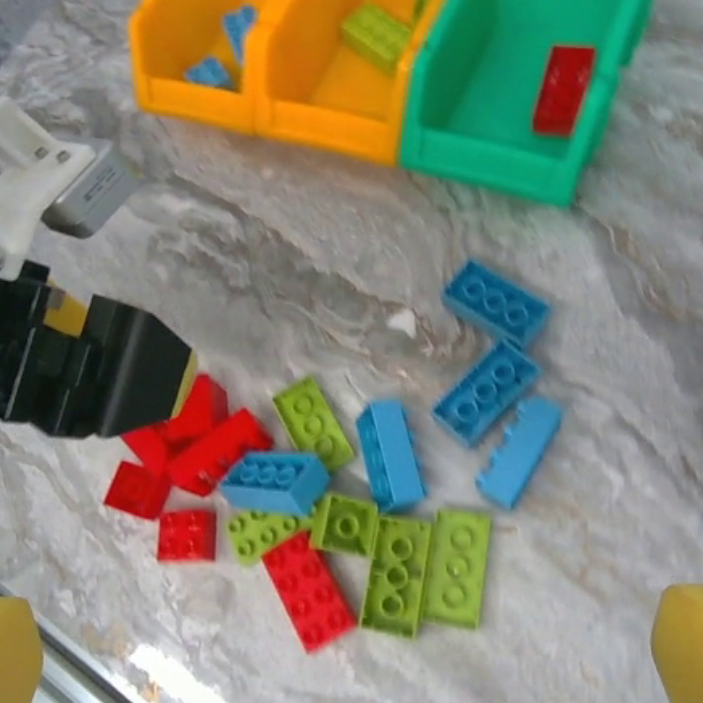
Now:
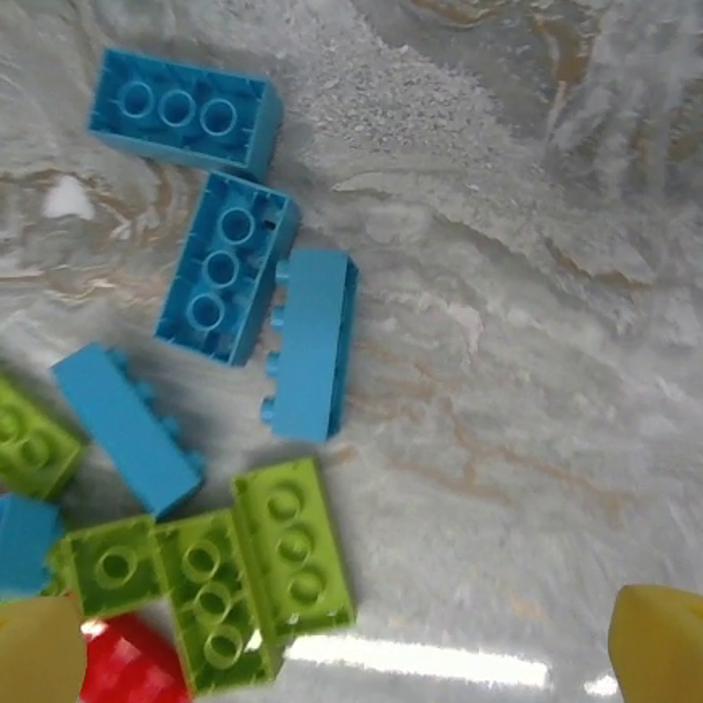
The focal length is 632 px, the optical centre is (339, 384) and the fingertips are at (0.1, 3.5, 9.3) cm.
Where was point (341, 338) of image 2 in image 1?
[537, 458]
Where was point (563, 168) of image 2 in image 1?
out of view
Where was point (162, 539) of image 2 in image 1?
[383, 524]
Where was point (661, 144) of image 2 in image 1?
out of view
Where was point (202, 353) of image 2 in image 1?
[455, 431]
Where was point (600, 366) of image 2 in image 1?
[692, 543]
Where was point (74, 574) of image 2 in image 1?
[326, 517]
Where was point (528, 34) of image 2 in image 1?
out of view
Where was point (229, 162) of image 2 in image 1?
[514, 339]
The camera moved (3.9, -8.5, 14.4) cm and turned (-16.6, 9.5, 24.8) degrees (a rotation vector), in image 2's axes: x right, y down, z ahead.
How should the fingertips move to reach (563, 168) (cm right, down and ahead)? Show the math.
Match in image 1: out of view, so can't triangulate
Estimated depth ≈ 22.5 cm
Right of the camera ≈ 8.1 cm
Down from the camera ≈ -7.8 cm
From the fingertips = (right, down, depth) - fingertips = (8.1, -7.8, 22.5) - (0.1, 3.5, 9.3) = (8.0, -11.3, 13.2) cm
Between the fingers? no
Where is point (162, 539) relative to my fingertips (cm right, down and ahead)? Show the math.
Match in image 1: (383, 524)
Lens distortion: small
Corrected for the turn = (383, 524) rotated by (16.6, -9.5, -24.8) degrees = (295, 335)
Shift in y = 335 - 539 = -204 px
Pixels from centre = 335 - 384 = -49 px
Depth = (focal length × move down - pixels from centre × move ahead) / shift = (632 × (-8.5) - (-49) × 14.4) / (-204) = (-5372 - (-705.6)) / (-204) = -4666.4 / (-204) = 22.9 cm
Right of the camera = (x - centre x) × depth / focal length = (162 - 339) × 22.9 / 632 = -6.4 cm
Down from the camera = (y - centre y) × depth / focal length = (539 - 384) × 22.9 / 632 = 5.6 cm
From the fingertips = (right, down, depth) - fingertips = (-6.4, 5.6, 22.9) - (0.1, 3.5, 9.3) = (-6.5, 2.1, 13.6) cm
Between the fingers? no
